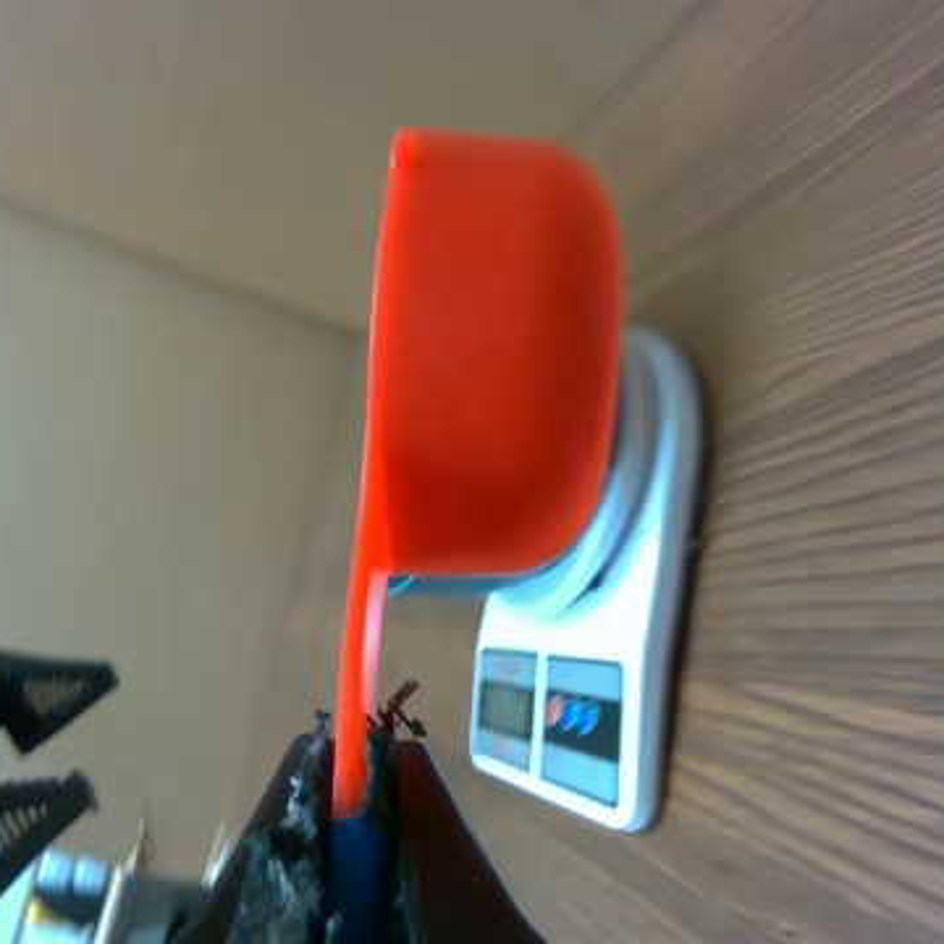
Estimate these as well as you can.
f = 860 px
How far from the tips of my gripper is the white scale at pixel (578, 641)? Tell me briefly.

About 11.4 inches.

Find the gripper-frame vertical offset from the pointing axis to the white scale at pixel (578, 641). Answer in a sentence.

Move the gripper 5.9 inches down.

